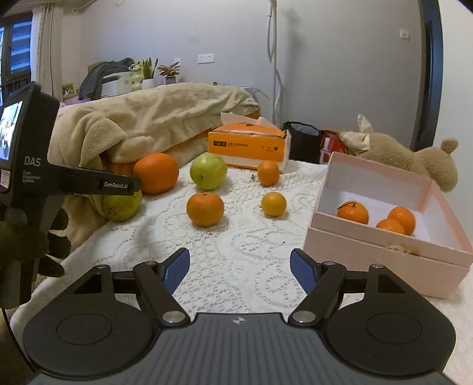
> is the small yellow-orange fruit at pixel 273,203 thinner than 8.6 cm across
yes
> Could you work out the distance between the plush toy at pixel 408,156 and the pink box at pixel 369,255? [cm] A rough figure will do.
26 cm
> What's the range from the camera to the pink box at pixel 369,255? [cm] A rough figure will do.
17 cm
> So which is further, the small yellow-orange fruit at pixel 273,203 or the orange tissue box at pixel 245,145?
the orange tissue box
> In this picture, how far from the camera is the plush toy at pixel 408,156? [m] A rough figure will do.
0.31 m
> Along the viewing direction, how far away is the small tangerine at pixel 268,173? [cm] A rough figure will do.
36 cm
